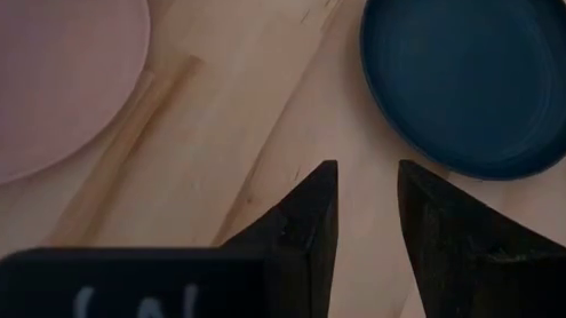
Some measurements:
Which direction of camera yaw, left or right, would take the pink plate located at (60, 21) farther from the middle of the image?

right

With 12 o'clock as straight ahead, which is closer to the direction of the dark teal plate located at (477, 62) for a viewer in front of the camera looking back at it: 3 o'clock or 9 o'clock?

9 o'clock

